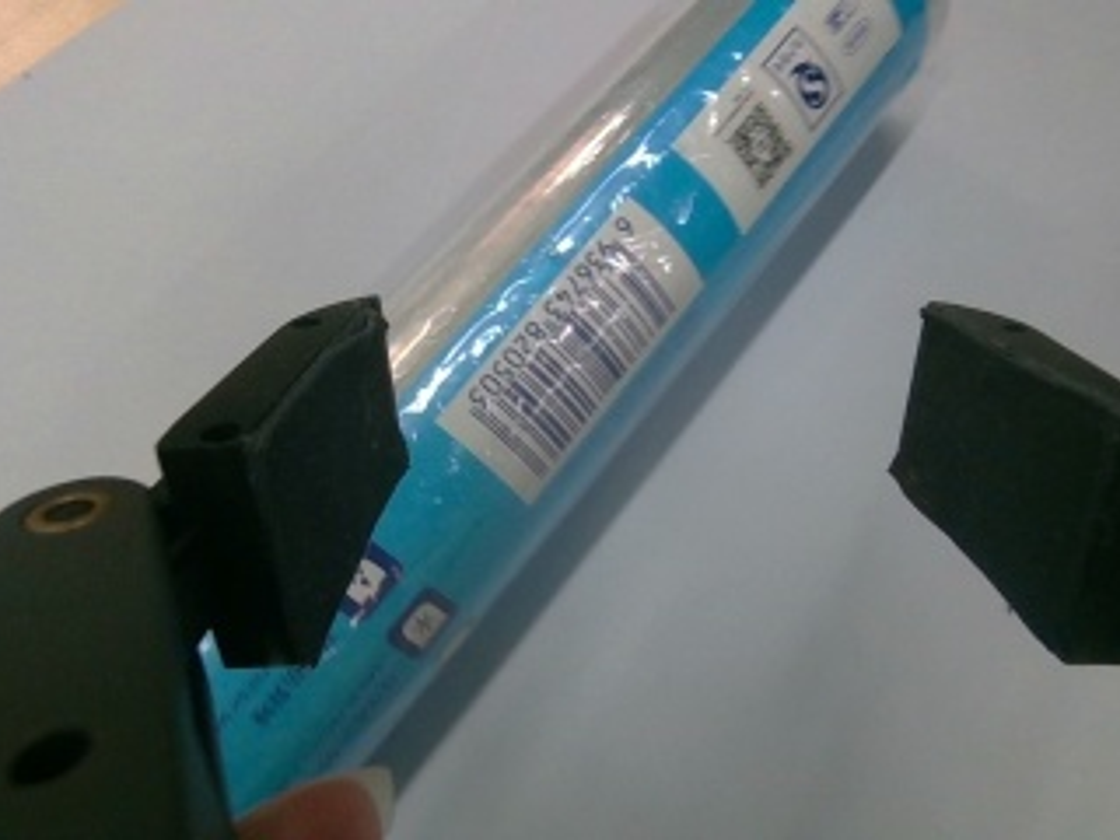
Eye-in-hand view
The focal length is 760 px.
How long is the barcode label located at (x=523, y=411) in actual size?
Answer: 6 centimeters
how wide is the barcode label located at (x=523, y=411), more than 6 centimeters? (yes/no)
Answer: no
